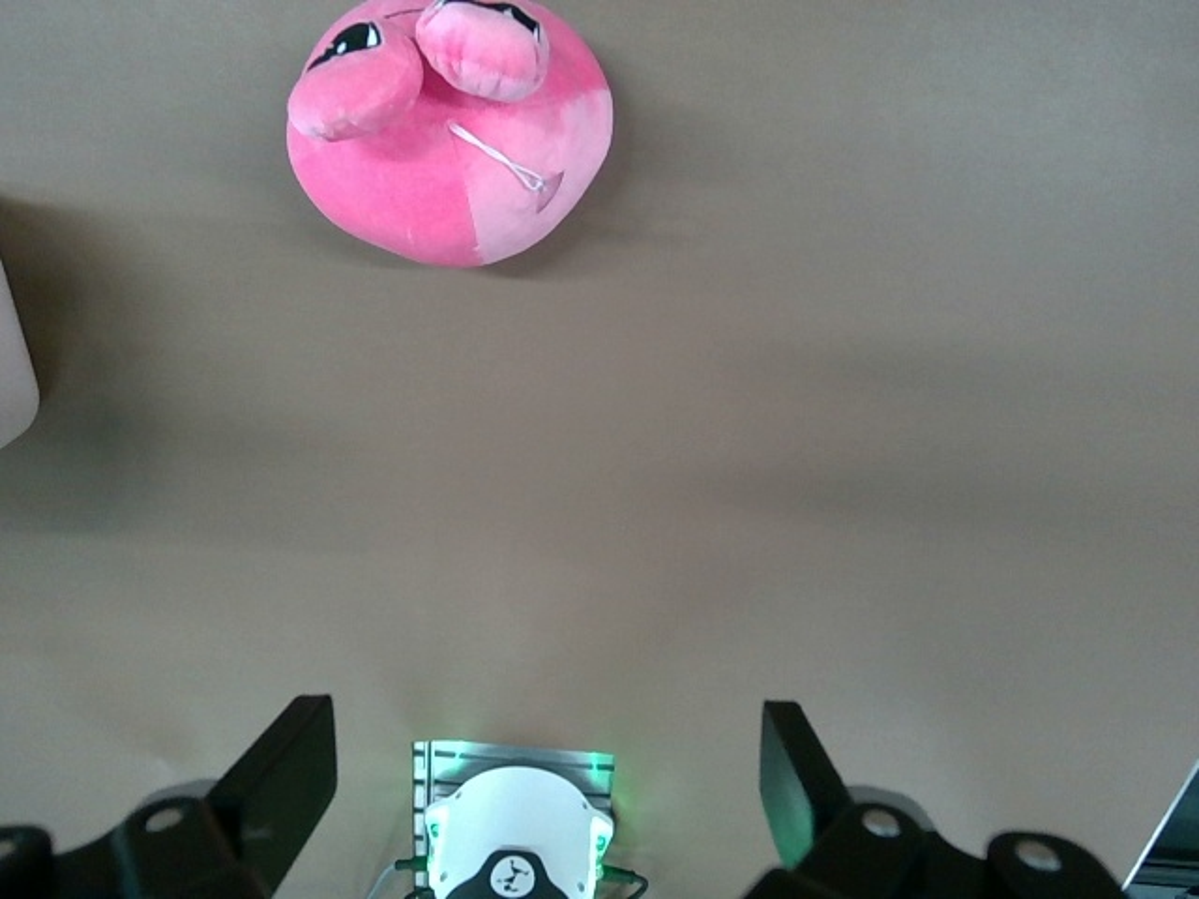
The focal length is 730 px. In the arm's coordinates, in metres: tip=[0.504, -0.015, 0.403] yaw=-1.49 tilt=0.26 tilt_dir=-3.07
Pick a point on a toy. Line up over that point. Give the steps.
Toy: pixel (452, 120)
Where the gripper would land: (584, 334)
Gap right in the picture ≈ -0.058 m
Gap up in the picture ≈ 0.138 m
Picture right, in the arm's axes = (cos(yaw), sin(yaw)) = (cos(-1.49), sin(-1.49)) = (0.081, -0.997)
Picture up, in the arm's axes = (-sin(yaw), cos(yaw)) = (0.997, 0.081)
Move = gap right × picture right + gap up × picture up = -0.058 × (0.081, -0.997) + 0.138 × (0.997, 0.081) = (0.133, 0.069) m
Goal = tip + move = (0.504, -0.015) + (0.133, 0.069) = (0.637, 0.054) m
Length of the move = √(0.133² + 0.069²) = 0.150 m
Lined up before moving (within 0.02 m)? 0.150 ≥ 0.02, so no
